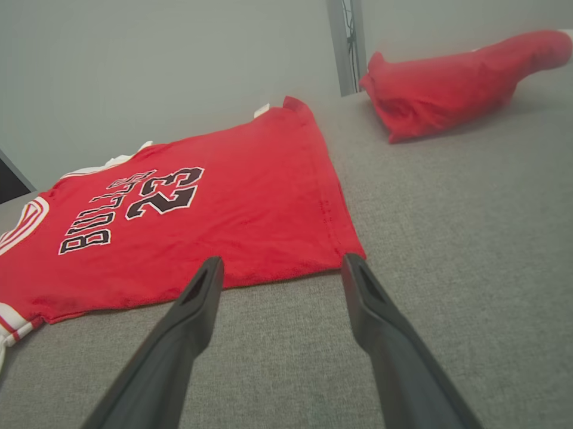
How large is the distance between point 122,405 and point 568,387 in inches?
7.06

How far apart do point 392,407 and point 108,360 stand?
198mm

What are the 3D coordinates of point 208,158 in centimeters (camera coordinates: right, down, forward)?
(-9.7, -7.0, 37.2)

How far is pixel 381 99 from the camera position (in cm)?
31.2

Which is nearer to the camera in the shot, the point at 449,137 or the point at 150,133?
the point at 449,137

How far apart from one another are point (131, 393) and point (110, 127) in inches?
35.51

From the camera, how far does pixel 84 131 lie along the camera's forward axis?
799 millimetres

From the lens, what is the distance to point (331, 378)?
152mm

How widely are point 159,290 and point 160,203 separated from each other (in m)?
0.122

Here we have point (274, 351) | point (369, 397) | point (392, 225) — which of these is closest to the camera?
point (369, 397)

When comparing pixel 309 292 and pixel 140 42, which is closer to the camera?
pixel 309 292

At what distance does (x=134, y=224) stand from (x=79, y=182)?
0.738 feet

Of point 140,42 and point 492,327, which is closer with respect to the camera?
point 492,327

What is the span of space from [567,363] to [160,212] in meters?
0.310

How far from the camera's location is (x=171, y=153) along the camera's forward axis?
0.423 meters

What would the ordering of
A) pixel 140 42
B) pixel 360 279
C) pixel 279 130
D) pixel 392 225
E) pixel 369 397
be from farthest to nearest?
pixel 140 42, pixel 279 130, pixel 392 225, pixel 369 397, pixel 360 279

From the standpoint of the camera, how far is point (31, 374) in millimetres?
195

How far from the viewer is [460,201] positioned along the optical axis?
0.698ft

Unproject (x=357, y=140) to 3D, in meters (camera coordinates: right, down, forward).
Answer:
(0.074, -0.077, 0.316)

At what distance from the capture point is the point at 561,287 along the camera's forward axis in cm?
15.3

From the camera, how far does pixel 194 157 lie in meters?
0.389

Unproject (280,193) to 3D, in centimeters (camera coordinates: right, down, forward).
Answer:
(-0.5, -1.8, 26.2)

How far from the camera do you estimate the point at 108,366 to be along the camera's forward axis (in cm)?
18.4
